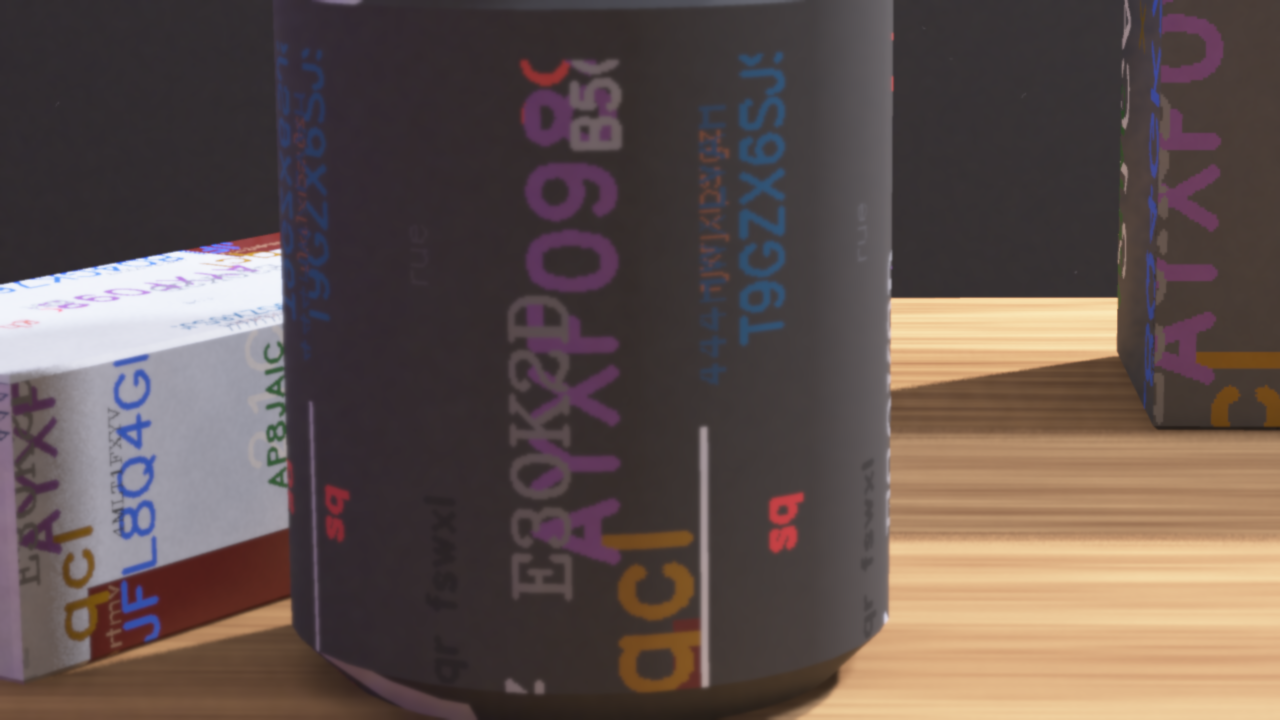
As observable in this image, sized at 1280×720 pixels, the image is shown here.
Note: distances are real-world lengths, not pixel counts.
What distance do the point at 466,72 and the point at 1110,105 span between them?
0.608m

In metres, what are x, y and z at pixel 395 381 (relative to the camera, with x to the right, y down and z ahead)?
(-0.027, 0.002, 0.348)

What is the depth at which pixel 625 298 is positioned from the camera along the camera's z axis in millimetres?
340

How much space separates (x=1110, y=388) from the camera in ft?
1.778

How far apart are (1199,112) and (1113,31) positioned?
0.428m

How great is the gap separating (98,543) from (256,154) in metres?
0.551

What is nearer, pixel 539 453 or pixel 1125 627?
pixel 539 453

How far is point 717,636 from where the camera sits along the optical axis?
35.0 cm

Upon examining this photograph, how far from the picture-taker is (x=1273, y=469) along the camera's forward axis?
0.480 meters

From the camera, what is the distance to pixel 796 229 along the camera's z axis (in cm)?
34.7

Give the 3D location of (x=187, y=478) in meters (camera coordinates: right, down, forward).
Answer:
(-0.056, 0.015, 0.392)

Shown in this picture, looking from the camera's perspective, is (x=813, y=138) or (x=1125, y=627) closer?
(x=813, y=138)

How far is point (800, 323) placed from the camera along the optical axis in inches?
13.74

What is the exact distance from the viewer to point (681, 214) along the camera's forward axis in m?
0.339

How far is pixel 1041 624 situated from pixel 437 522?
88 mm

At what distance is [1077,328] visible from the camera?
598mm

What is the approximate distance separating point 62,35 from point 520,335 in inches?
23.75

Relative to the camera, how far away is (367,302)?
34.8cm

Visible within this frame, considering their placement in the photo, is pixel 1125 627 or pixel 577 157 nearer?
pixel 577 157

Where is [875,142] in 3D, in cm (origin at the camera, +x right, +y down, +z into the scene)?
(2.7, -2.5, 35.8)
